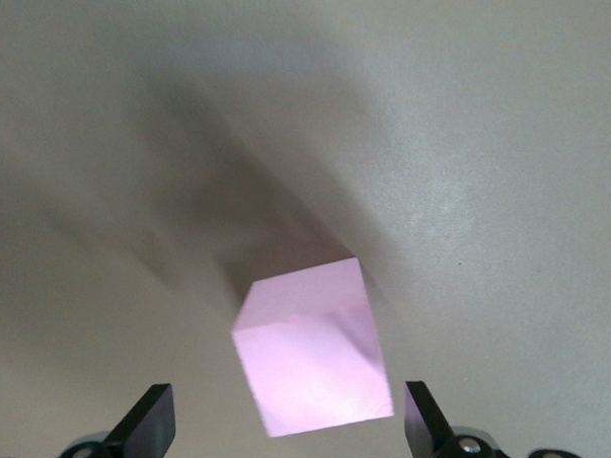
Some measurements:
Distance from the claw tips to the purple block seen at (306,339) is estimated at 21 millimetres.
